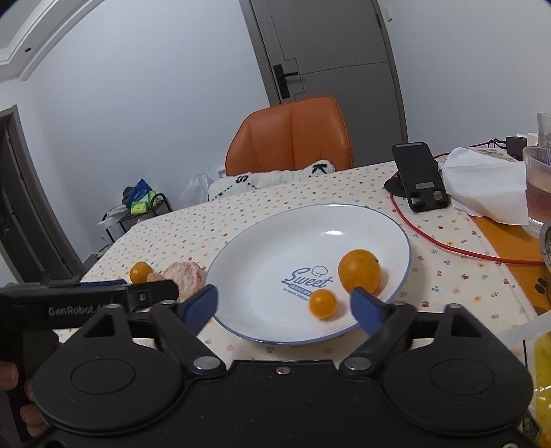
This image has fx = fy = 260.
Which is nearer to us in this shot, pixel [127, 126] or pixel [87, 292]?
Pixel [87, 292]
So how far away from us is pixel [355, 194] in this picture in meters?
0.42 m
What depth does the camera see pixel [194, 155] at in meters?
1.77 m
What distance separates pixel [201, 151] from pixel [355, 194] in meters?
1.59 m
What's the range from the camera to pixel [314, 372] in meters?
0.05 m
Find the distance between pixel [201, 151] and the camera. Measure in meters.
1.75 m
